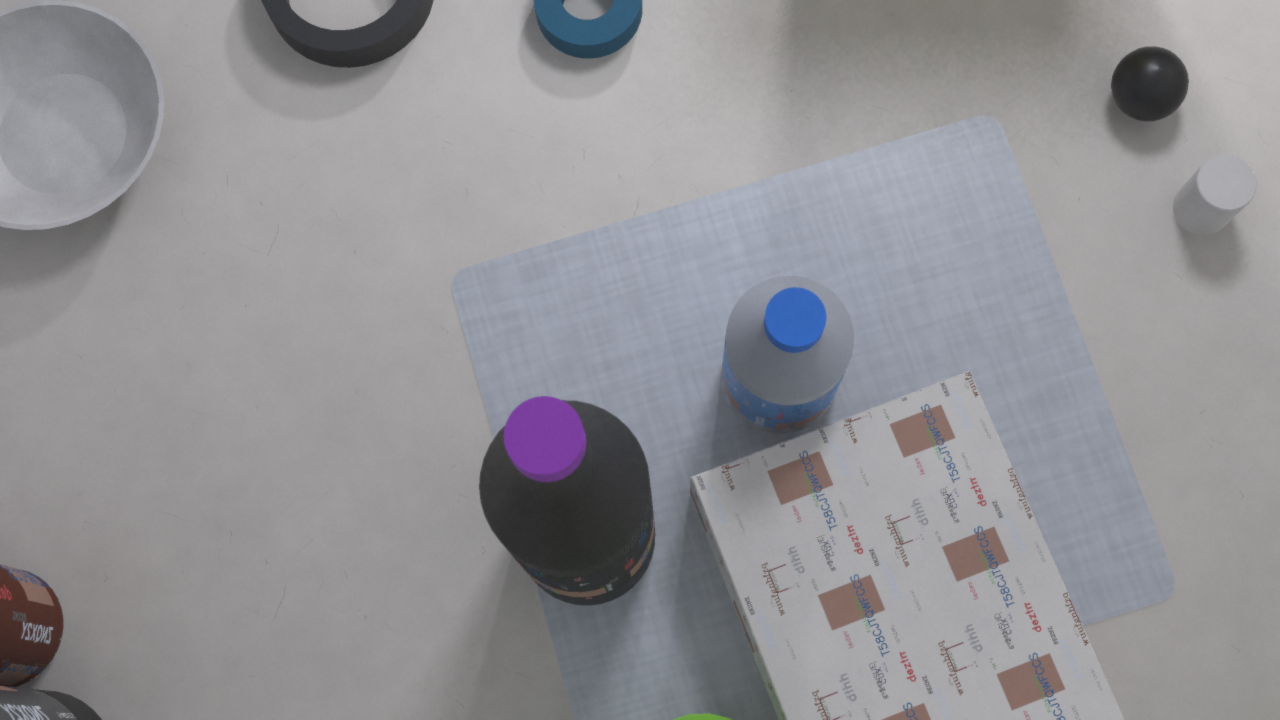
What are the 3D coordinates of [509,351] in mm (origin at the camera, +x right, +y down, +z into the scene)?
(-75, -5, 923)

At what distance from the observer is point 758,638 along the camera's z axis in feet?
2.708

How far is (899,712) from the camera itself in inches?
32.10

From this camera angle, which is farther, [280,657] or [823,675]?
[280,657]

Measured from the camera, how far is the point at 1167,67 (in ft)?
2.984

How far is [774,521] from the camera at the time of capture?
83.9 cm

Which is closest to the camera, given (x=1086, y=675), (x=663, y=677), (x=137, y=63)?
(x=1086, y=675)

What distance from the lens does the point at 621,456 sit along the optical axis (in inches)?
27.30

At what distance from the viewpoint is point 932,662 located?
0.821m

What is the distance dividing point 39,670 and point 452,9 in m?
0.447

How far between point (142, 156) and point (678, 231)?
1.025 feet

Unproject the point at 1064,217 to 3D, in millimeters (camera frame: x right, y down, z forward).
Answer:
(246, -83, 935)

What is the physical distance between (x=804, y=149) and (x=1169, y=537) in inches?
11.85

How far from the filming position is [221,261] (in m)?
0.940

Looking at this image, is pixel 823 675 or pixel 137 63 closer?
pixel 823 675

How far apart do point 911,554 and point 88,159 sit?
1.732 feet

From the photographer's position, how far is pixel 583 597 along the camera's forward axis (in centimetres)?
83.8

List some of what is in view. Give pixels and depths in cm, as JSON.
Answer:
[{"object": "bottle", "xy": [785, 353], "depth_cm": 80.0}, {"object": "bowl", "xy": [71, 112], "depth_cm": 95.9}]
